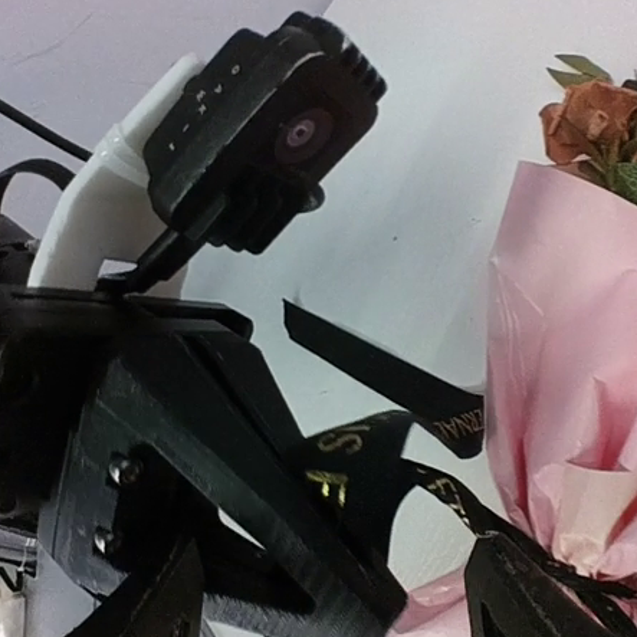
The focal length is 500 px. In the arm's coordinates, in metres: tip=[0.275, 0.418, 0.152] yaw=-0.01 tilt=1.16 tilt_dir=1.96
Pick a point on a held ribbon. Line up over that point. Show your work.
Held ribbon: pixel (378, 449)
Going straight down, the gripper lands at: (344, 560)
Error right in the image ≈ 0.010 m
Error up in the image ≈ 0.022 m
Image right, in the arm's axes = (cos(yaw), sin(yaw)) = (cos(-0.01), sin(-0.01)) = (1.000, -0.010)
Image up, in the arm's axes = (-sin(yaw), cos(yaw)) = (0.010, 1.000)
Move = error right × image right + error up × image up = 0.010 × (1.000, -0.010) + 0.022 × (0.010, 1.000) = (0.010, 0.022) m
New position = tip + move = (0.275, 0.418) + (0.010, 0.022) = (0.285, 0.440) m
Length of the move = √(0.010² + 0.022²) = 0.024 m
Lined up before moving (within 0.02 m)? 0.024 ≥ 0.02, so no
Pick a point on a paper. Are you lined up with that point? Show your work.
Paper: pixel (604, 341)
Going straight down, the gripper lands at: (344, 560)
Error right in the image ≈ 0.046 m
Error up in the image ≈ 0.069 m
Image right, in the arm's axes = (cos(yaw), sin(yaw)) = (cos(-0.01), sin(-0.01)) = (1.000, -0.010)
Image up, in the arm's axes = (-sin(yaw), cos(yaw)) = (0.010, 1.000)
Move = error right × image right + error up × image up = 0.046 × (1.000, -0.010) + 0.069 × (0.010, 1.000) = (0.047, 0.069) m
New position = tip + move = (0.275, 0.418) + (0.047, 0.069) = (0.322, 0.487) m
Length of the move = √(0.047² + 0.069²) = 0.083 m
Lined up (within 0.02 m)? 0.083 ≥ 0.02, so no
